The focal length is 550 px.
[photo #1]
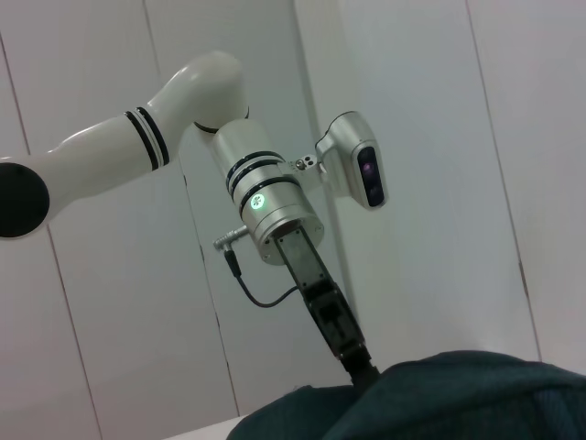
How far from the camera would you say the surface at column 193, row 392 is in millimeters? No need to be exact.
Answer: Roughly 1460 mm.
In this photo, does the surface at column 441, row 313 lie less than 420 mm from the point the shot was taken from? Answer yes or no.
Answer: No.
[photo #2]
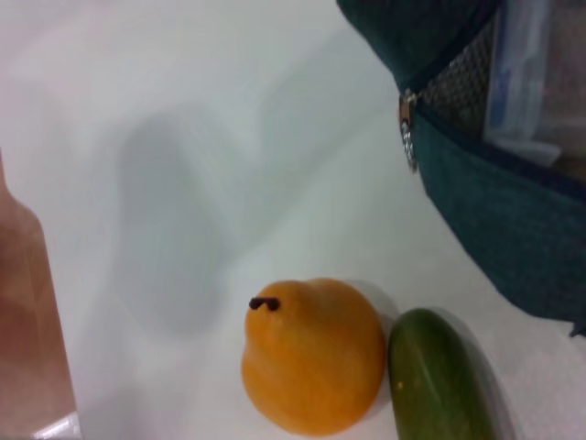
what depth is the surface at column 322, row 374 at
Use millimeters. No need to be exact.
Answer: Roughly 250 mm.
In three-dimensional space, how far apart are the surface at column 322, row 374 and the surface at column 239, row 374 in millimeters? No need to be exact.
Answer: Roughly 94 mm.
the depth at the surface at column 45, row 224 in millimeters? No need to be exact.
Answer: Roughly 416 mm.
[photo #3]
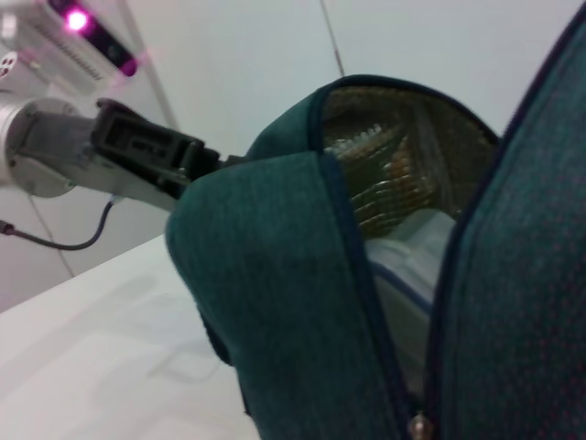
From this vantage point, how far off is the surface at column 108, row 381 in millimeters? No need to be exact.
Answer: Roughly 479 mm.
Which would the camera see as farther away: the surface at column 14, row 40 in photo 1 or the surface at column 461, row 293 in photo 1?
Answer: The surface at column 14, row 40 in photo 1.
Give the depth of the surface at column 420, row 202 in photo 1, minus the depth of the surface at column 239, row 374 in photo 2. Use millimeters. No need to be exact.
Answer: 588 mm.
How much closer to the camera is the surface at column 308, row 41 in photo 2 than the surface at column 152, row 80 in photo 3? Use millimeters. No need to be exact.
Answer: 796 mm.
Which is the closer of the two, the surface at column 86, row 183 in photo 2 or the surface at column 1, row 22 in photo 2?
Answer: The surface at column 86, row 183 in photo 2.
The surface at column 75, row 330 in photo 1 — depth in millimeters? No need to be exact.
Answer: Roughly 1426 mm.
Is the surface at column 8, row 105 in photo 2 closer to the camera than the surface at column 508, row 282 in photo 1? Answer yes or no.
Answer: Yes.
